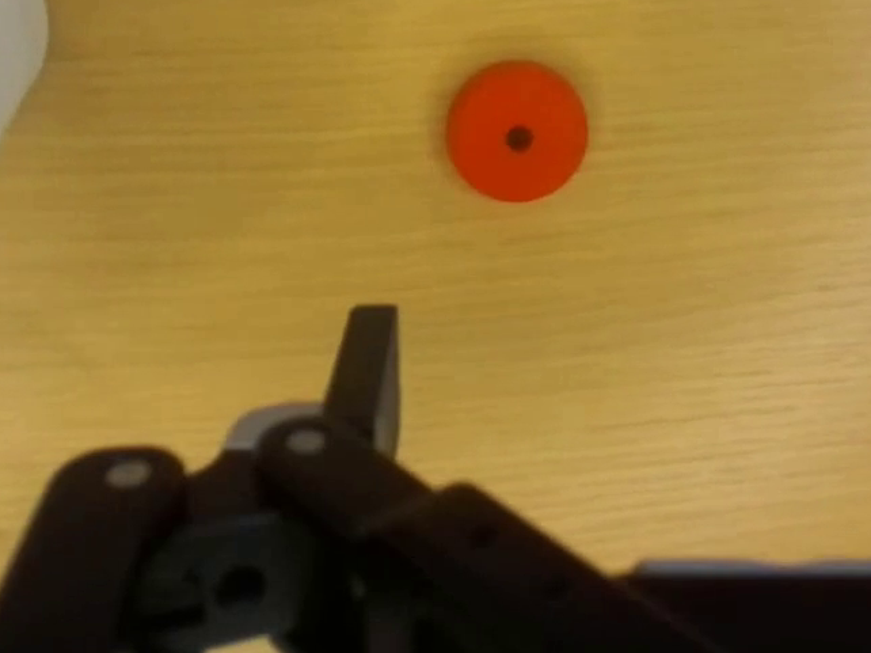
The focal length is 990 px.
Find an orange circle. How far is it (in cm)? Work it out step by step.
Pixel: (514, 120)
Edges: (447, 131), (588, 131)
Size in the image = 588 − 447 = 141 px
True size ≈ 3.7 cm
Distance = focal length × true size / size in the image = 990 × 3.7 / 141 = 26.0 cm
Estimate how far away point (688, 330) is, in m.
0.295
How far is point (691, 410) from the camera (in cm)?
30.7
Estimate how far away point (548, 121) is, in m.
0.256
